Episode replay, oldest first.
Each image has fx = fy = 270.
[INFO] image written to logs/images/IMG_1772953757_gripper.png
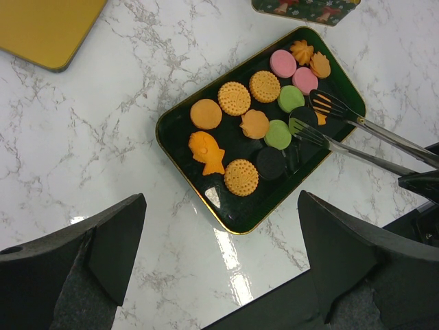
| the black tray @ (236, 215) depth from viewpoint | 0.356 m |
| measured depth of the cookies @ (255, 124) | 0.367 m |
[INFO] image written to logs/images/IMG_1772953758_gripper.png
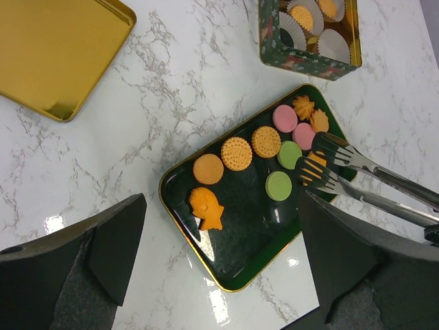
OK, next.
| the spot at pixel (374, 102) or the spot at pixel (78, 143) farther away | the spot at pixel (374, 102) |
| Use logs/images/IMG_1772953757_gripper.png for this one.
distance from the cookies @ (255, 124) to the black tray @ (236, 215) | 0.125 m |
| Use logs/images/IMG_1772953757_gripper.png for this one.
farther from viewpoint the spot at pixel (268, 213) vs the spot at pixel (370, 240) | the spot at pixel (268, 213) |
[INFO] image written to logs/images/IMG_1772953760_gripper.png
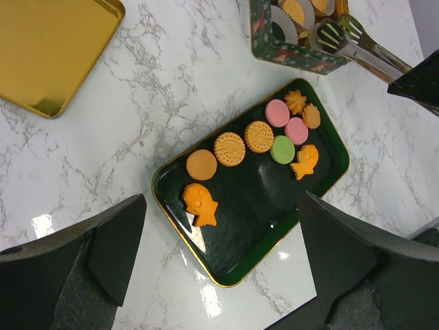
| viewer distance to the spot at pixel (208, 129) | 0.380 m |
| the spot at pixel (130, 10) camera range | 0.350 m |
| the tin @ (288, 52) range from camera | 0.410 m |
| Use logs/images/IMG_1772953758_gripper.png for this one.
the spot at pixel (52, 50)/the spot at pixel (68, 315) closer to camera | the spot at pixel (68, 315) |
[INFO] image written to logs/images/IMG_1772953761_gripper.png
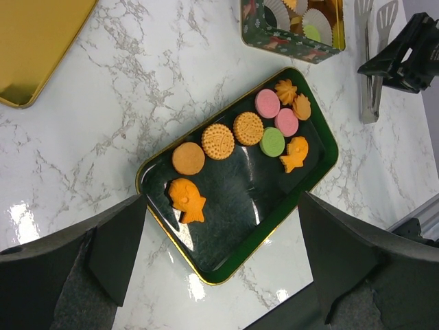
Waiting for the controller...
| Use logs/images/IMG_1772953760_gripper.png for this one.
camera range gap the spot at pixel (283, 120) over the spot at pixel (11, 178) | 0.150 m |
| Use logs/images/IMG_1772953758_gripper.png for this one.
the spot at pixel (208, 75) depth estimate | 0.391 m |
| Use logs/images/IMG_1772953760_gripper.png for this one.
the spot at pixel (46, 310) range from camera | 0.067 m |
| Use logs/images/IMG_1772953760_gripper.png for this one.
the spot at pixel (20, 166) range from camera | 0.280 m |
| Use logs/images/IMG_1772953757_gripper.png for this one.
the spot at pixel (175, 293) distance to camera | 0.320 m |
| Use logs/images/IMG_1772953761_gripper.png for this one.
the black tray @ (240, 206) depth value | 0.380 m |
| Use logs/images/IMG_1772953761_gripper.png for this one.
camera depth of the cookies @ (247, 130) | 0.379 m |
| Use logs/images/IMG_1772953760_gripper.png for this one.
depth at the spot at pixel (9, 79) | 0.282 m |
